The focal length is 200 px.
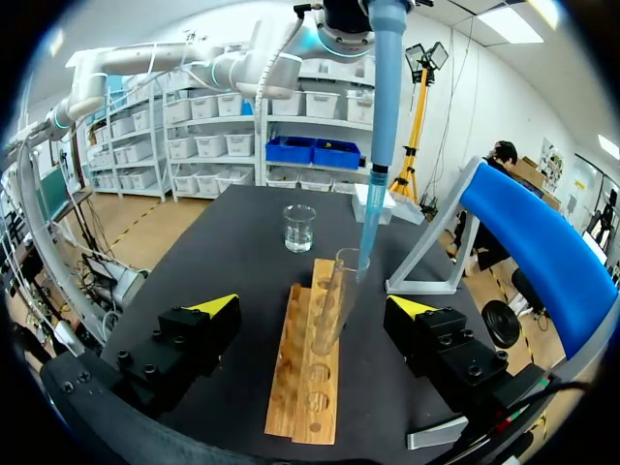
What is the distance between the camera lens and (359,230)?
1.724ft

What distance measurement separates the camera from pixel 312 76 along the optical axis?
1.375 m

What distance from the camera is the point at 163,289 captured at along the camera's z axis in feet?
0.973

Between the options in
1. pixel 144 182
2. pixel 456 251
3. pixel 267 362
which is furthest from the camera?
pixel 144 182

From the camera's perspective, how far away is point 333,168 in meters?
1.762

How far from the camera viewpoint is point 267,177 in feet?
6.515

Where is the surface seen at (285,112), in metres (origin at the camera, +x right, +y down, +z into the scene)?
(-0.257, -1.014, 1.621)

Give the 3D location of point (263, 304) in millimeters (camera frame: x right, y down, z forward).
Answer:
(-84, 129, 312)

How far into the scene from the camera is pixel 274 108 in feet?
5.203

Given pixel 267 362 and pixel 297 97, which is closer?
pixel 267 362

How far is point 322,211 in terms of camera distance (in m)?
0.592

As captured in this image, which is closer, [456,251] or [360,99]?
[360,99]

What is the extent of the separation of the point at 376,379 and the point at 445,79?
2.765 m

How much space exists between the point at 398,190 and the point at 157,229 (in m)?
2.374

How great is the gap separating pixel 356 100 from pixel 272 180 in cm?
109.7

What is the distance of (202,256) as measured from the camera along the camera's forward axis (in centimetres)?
39.0

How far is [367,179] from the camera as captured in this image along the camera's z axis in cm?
234.6

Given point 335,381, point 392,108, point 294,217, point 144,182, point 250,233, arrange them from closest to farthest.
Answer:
point 392,108 → point 335,381 → point 294,217 → point 250,233 → point 144,182

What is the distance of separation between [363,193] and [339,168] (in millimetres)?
1267

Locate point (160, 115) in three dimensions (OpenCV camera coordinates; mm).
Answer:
(-1860, -1336, 1674)

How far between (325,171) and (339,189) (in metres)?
0.262

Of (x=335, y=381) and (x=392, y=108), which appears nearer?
(x=392, y=108)

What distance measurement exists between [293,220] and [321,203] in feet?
0.870
